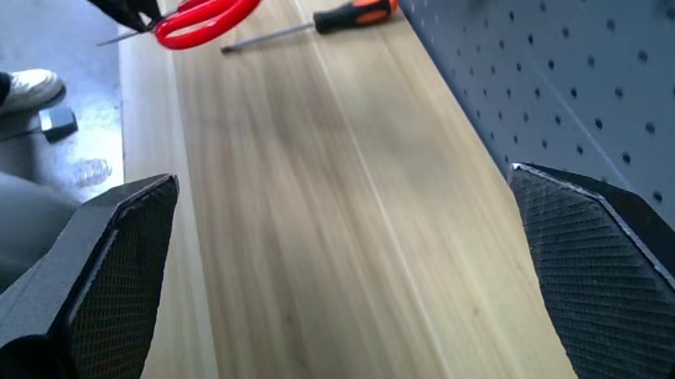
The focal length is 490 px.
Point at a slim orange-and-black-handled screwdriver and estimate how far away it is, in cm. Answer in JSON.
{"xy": [372, 9], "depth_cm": 48.0}
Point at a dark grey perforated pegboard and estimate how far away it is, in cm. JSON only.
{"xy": [574, 67], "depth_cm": 27.4}
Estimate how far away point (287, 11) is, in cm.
50.6
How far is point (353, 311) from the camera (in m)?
0.32
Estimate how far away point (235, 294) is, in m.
0.33
